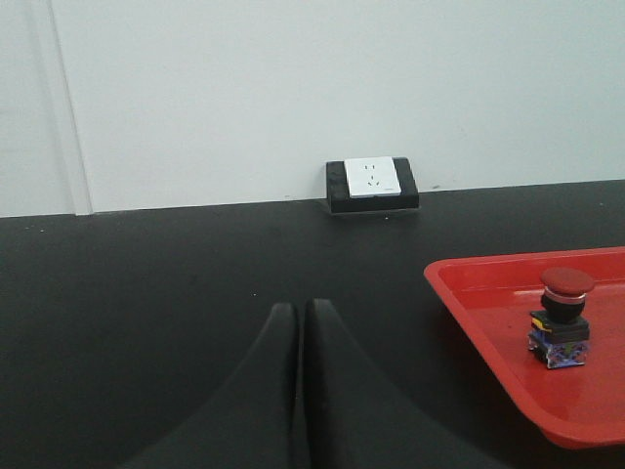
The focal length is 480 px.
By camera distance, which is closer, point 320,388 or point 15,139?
point 320,388

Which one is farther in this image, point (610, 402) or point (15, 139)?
point (15, 139)

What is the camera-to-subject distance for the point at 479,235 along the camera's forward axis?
685mm

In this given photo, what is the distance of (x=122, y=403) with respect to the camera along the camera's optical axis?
39.1cm

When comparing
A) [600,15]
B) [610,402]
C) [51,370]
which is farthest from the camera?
[600,15]

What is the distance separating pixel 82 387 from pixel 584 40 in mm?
895

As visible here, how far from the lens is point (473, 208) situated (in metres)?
0.796

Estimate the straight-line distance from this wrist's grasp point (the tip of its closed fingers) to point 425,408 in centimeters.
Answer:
28.0

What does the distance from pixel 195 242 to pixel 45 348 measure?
0.274 metres

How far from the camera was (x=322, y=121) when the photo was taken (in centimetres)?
84.3

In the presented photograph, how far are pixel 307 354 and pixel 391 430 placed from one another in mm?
46

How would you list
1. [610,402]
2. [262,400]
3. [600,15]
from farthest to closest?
[600,15]
[610,402]
[262,400]

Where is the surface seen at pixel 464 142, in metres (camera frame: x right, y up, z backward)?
(0.293, 0.128, -0.870)

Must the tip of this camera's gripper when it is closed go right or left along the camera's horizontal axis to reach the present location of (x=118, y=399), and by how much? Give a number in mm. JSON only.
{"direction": "left", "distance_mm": 149}

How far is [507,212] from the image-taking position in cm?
76.8

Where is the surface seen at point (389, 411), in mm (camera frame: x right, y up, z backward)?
(13, -30, -72)

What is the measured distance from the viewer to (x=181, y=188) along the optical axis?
2.853 ft

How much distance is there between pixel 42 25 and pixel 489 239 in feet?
2.472

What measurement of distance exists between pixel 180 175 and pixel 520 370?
2.106 ft

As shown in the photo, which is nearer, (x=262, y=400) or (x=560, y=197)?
(x=262, y=400)

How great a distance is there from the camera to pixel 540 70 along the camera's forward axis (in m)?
0.834

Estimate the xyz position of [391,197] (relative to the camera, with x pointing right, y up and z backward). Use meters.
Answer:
(0.148, 0.025, -0.796)

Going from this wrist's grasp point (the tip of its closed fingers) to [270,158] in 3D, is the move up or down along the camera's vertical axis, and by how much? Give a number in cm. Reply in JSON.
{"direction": "up", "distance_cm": 12.8}

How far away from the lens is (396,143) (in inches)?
33.98

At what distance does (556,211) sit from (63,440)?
28.51 inches

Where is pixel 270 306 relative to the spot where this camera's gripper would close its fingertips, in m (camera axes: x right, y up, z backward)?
(-0.035, -0.072, -0.404)

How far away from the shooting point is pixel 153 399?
0.393m
